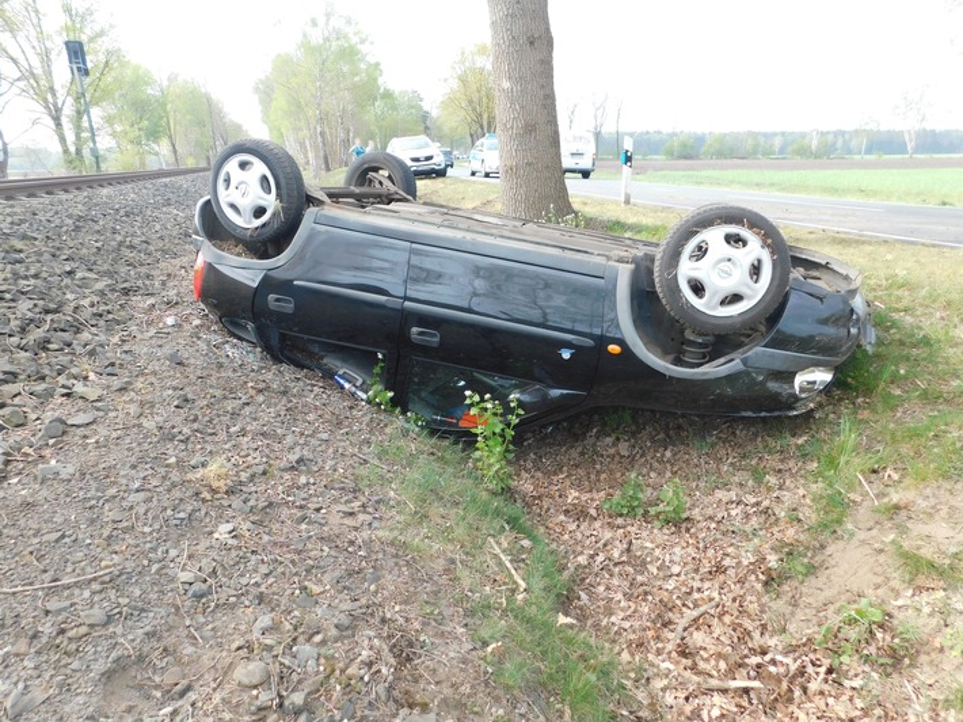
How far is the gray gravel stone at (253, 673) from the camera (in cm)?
207.6
